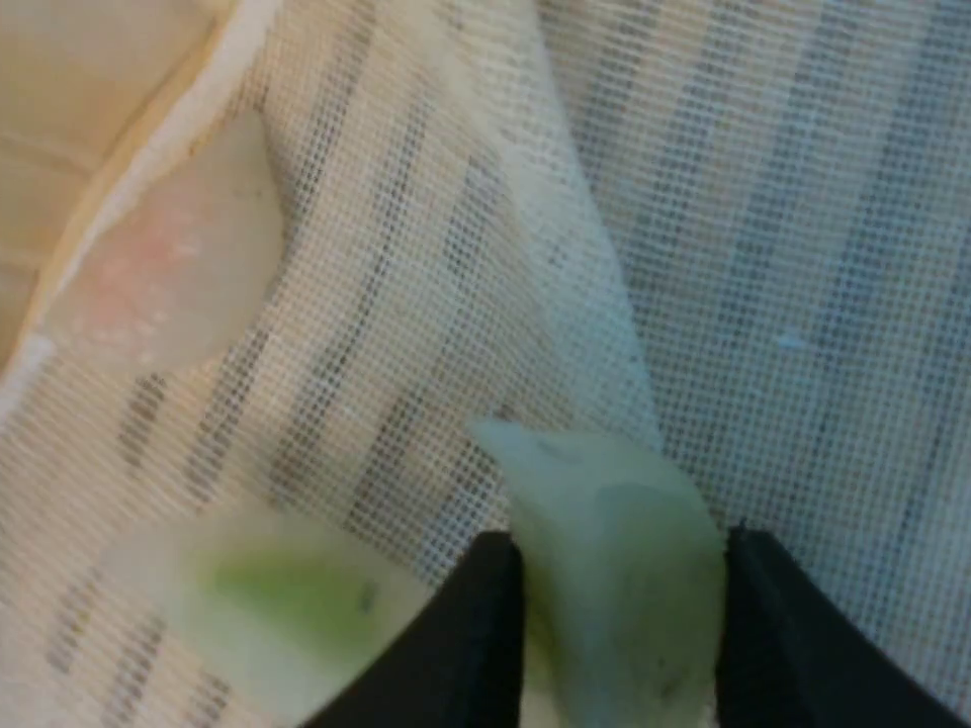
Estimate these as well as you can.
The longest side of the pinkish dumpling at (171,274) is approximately 3.7 cm.
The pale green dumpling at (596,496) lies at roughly 11.5 cm from the camera.
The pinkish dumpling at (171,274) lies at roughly 12.8 cm from the camera.
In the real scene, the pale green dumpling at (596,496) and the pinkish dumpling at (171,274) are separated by 6.8 cm, point to point.
